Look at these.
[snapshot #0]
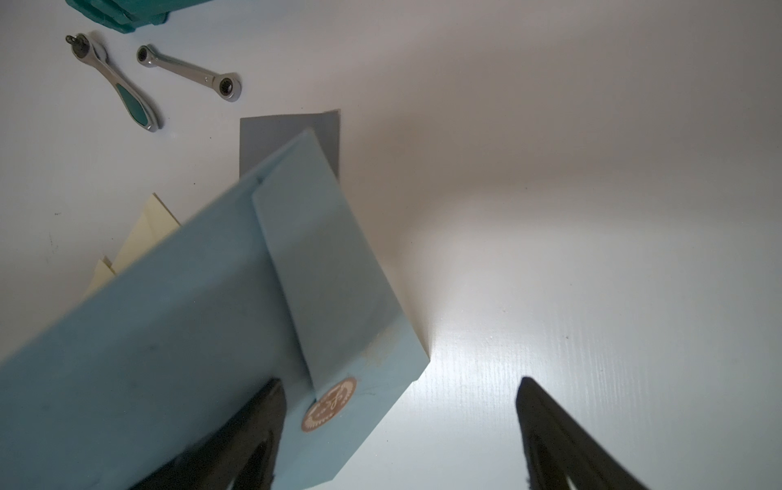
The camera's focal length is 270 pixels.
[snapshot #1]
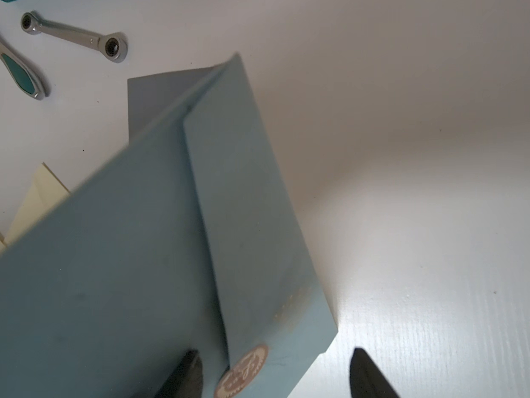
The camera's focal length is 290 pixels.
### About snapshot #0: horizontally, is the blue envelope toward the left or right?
Left.

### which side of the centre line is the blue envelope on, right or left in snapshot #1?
Left.

